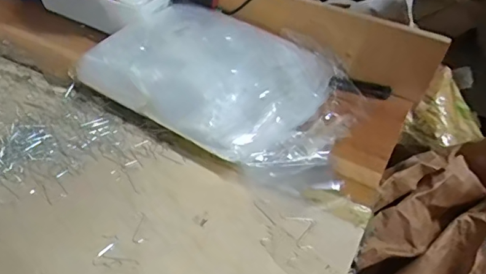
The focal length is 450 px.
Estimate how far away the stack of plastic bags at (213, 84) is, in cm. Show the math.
Endpoints: (79, 61), (337, 184)
True size ≈ 34.6 cm
Size in pixels = √((337 − 79)² + (184 − 61)²) = 286 px
Distance = focal length × true size / size in pixels = 450 × 34.6 / 286 = 54.4 cm
